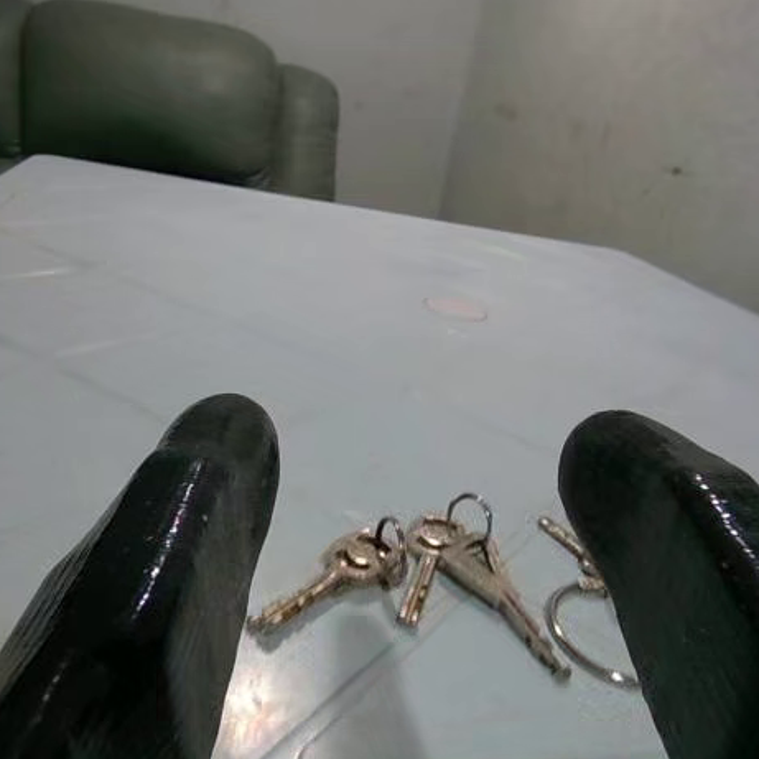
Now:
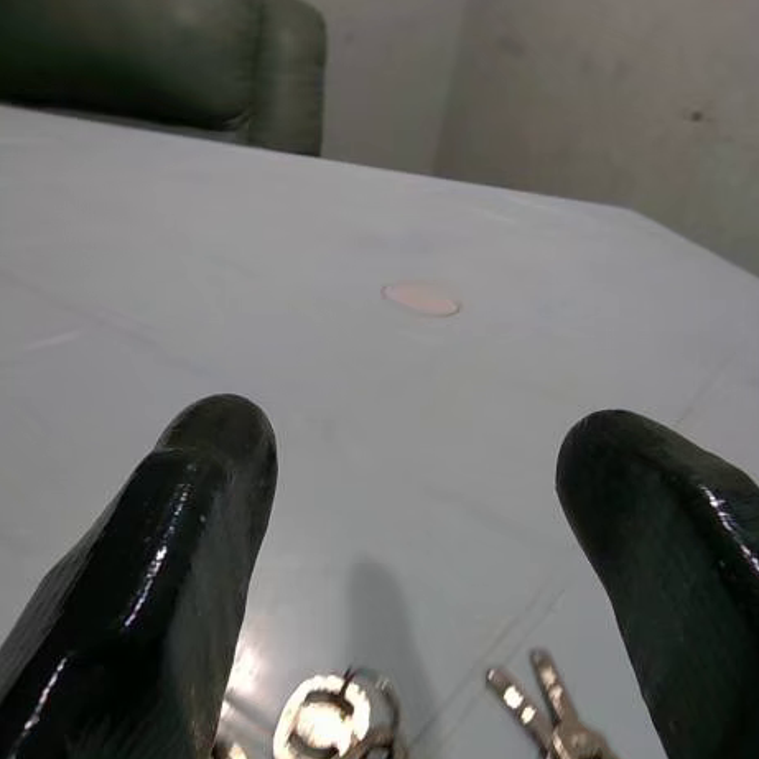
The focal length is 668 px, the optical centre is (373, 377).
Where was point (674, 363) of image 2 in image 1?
[660, 357]
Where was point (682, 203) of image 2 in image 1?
[664, 245]
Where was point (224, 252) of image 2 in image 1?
[293, 272]
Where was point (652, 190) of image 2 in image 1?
[638, 235]
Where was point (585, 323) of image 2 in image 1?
[587, 329]
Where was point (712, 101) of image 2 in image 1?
[686, 157]
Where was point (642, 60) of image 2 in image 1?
[625, 123]
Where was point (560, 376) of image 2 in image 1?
[571, 361]
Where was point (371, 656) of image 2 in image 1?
[462, 502]
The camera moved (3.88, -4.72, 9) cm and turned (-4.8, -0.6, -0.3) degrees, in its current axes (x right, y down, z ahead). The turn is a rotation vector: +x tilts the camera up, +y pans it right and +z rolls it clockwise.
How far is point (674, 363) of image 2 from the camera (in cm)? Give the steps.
Match in image 1: (660, 357)
Lens distortion: small
Corrected for the turn = (660, 357) rotated by (4.8, 0.6, 0.3) degrees = (670, 302)
Parallax in y = 302 - 363 = -61 px
Pixels from centre = 302 - 377 = -75 px
Depth = (focal length * move down - pixels from centre * move ahead) / parallax = (668 * (-4.72) - (-75) * 9) / (-61) = (-3152.96 - (-675)) / (-61) = -2477.96 / (-61) = 40.6 cm
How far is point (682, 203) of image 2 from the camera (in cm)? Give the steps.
Match in image 1: (664, 245)
Lens distortion: small
Corrected for the turn = (664, 245) rotated by (4.8, 0.6, 0.3) degrees = (679, 187)
Parallax in y = 187 - 203 = -16 px
Pixels from centre = 187 - 377 = -190 px
Depth = (focal length * move down - pixels from centre * move ahead) / parallax = (668 * (-4.72) - (-190) * 9) / (-16) = (-3152.96 - (-1710)) / (-16) = -1442.96 / (-16) = 90.2 cm
